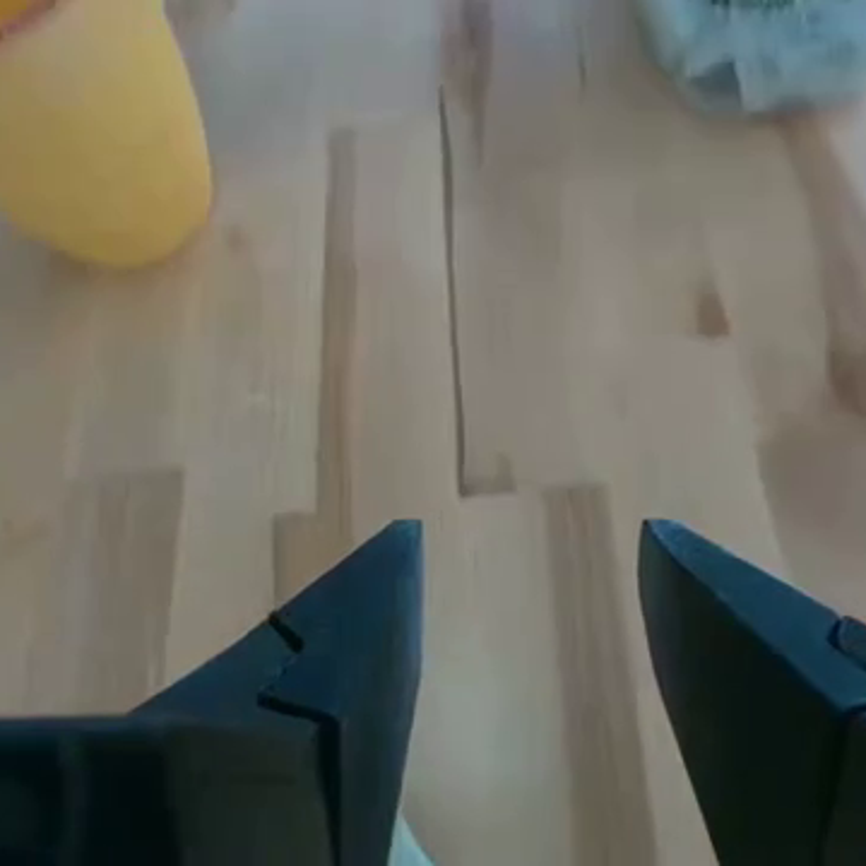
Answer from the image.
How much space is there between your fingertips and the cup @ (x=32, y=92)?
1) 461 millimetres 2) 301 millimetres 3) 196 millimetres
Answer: 3)
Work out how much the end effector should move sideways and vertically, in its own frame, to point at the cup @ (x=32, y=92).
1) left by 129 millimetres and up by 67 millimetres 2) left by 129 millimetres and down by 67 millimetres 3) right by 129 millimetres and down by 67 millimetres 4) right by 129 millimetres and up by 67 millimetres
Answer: 1)
